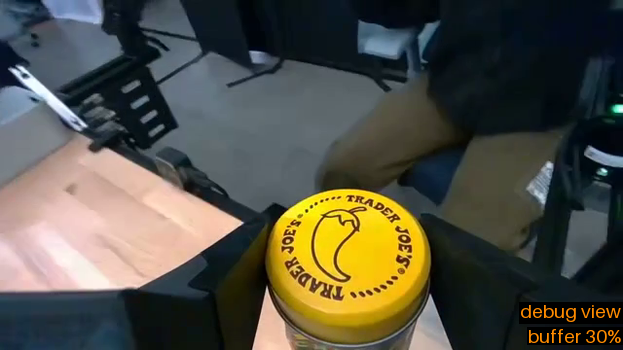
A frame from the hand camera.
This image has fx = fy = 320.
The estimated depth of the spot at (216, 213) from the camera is 16 inches.
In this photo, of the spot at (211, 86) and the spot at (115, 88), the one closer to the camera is the spot at (115, 88).
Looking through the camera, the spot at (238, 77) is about 100 inches away.
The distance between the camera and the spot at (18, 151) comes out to 20 inches.
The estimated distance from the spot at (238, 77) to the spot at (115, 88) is 76 inches.
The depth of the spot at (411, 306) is 3 inches.
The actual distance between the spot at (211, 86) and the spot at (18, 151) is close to 84 inches.
